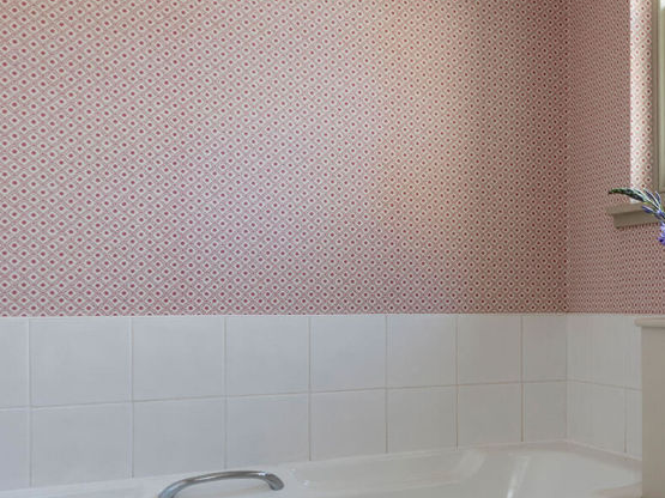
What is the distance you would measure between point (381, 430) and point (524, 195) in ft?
2.89

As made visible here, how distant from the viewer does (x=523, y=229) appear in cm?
316

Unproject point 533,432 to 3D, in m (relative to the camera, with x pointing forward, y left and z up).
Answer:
(3.12, -0.64, -0.59)

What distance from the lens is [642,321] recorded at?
2.25 metres

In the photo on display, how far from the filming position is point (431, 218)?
120 inches

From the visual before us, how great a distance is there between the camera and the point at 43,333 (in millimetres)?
2612

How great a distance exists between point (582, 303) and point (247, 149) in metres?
1.17

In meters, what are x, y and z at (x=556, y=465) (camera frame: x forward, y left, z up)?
(2.86, -0.66, -0.63)

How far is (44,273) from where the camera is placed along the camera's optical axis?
2630 millimetres

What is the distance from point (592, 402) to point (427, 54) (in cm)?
120

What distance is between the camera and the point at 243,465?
9.11ft

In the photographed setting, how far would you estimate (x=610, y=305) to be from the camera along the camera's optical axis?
117 inches

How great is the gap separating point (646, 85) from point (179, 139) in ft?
4.54

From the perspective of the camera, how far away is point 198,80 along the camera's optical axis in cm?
278

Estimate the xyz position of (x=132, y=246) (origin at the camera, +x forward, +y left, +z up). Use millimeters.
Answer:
(2704, 510, 11)

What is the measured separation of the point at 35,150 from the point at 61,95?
0.16 metres

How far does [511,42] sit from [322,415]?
4.36ft

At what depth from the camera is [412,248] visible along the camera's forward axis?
3008 mm
